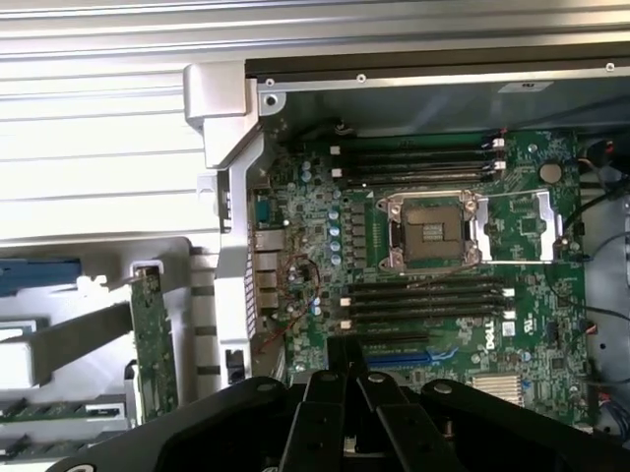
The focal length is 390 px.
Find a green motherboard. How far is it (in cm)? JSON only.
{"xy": [488, 326], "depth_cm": 36.3}
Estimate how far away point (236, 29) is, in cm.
37.4
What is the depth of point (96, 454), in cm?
7.4
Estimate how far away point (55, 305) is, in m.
0.374
